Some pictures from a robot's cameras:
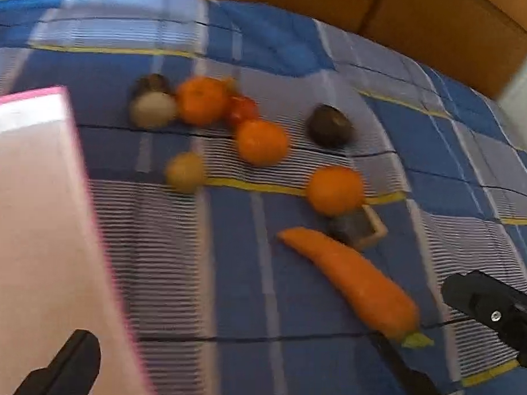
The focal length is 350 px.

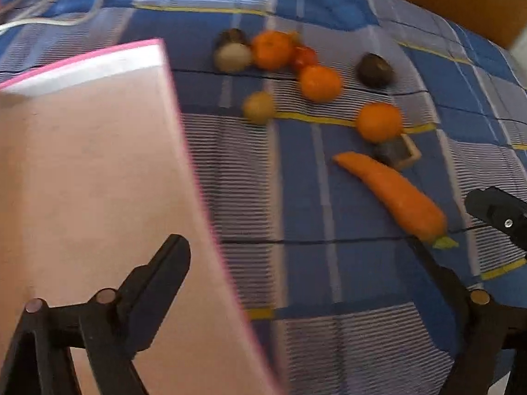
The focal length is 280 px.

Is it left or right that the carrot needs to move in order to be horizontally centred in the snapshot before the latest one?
left

